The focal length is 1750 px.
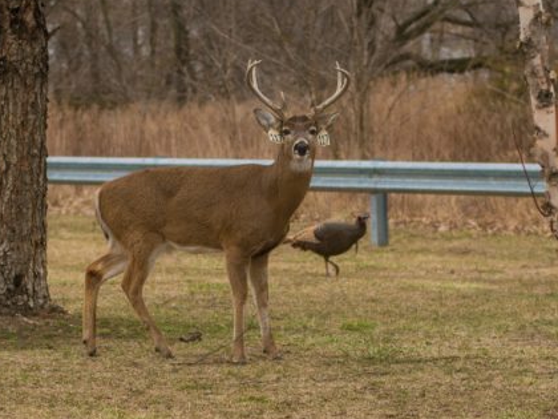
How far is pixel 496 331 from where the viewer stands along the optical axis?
37.1ft

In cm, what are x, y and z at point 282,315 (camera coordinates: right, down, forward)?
(2, 75, 1233)

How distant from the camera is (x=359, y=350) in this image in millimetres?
10564

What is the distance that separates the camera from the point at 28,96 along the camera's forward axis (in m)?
11.8

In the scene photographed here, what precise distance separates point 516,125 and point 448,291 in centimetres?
773

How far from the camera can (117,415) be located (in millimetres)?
8453

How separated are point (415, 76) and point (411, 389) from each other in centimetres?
1499

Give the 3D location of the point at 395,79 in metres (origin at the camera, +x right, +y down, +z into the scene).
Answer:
(1.57, -1.76, 23.63)

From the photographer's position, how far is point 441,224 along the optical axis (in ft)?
62.1

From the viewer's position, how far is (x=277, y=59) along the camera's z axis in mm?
23131

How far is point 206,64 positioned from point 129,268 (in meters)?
19.7

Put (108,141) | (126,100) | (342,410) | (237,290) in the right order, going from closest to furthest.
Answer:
(342,410), (237,290), (108,141), (126,100)

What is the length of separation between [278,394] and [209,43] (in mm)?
22280

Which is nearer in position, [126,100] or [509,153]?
[509,153]

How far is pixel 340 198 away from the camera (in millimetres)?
19756

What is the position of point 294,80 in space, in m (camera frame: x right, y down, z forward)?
(0.20, -1.69, 22.93)

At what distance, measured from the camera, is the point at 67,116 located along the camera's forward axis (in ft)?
84.9

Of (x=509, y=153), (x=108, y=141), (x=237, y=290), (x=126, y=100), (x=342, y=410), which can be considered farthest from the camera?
(x=126, y=100)

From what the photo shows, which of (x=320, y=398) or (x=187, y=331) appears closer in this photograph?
(x=320, y=398)

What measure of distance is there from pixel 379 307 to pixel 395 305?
19 cm

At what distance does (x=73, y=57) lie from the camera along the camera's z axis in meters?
35.4

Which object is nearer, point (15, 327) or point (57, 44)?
point (15, 327)

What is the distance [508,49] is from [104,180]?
7.45 m
